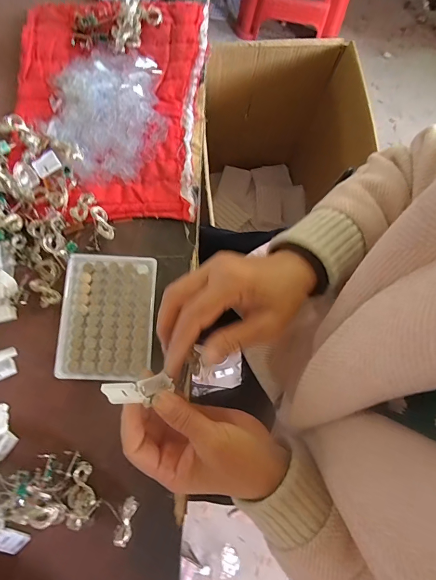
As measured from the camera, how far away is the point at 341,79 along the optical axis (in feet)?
2.650

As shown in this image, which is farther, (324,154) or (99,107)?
(324,154)

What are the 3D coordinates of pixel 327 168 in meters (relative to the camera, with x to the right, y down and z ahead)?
(0.311, -0.350, 1.011)

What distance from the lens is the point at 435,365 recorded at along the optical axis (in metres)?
0.191

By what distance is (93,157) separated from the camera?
1.278 ft

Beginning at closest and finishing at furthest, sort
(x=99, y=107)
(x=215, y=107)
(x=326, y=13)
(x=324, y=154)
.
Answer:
(x=99, y=107), (x=215, y=107), (x=324, y=154), (x=326, y=13)

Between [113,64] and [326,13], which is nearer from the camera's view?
[113,64]

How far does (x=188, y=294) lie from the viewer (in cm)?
26.2

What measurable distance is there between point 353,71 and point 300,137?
0.188 metres

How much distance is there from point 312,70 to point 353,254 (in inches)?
26.35

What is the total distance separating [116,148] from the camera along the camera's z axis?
15.52 inches

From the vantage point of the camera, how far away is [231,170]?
1.100 metres

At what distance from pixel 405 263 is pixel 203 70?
0.360 meters

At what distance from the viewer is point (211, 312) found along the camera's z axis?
0.251 m

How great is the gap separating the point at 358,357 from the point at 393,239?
3.28 inches

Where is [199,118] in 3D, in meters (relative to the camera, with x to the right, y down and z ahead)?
(-0.024, -0.211, 0.422)

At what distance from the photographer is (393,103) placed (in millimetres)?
1345

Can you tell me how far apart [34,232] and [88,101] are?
0.171 metres

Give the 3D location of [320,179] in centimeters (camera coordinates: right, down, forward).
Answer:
(29.9, -32.9, 104.3)

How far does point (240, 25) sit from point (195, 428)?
161.2 cm

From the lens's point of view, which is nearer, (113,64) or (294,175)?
(113,64)

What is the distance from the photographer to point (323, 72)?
79.6cm

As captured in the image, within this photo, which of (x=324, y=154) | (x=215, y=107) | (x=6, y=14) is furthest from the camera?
(x=324, y=154)
